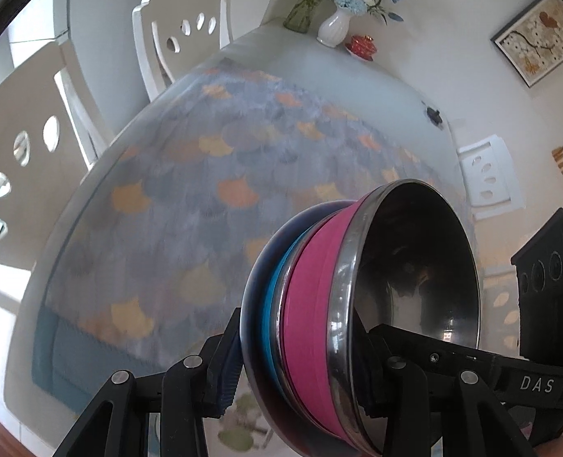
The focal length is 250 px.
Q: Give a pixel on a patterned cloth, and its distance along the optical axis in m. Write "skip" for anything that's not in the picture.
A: (198, 205), 0.29 metres
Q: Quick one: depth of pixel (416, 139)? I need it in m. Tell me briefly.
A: 0.58 metres or so.
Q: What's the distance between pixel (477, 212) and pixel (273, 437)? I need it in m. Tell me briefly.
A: Around 0.78 metres, point to point.
